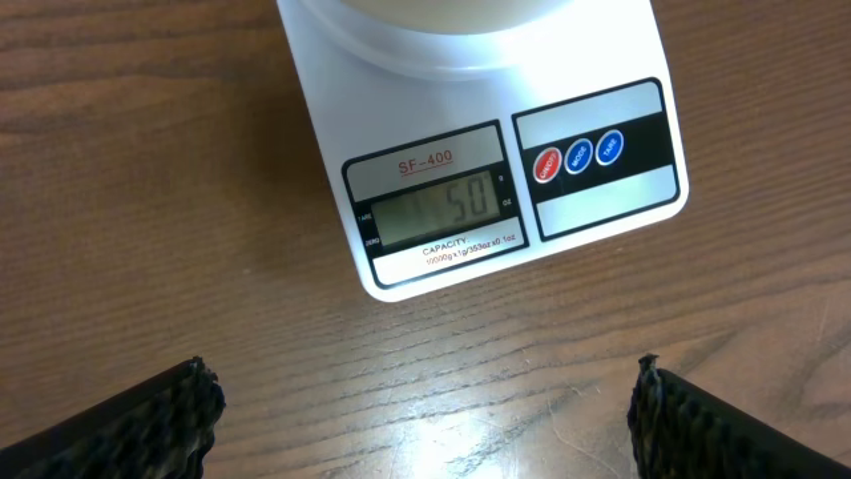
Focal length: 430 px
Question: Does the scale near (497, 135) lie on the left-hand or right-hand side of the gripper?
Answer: right

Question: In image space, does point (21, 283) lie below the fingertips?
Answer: no

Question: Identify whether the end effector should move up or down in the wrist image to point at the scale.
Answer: up

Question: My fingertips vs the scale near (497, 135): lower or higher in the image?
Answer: lower

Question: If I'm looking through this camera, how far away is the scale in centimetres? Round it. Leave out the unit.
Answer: 18

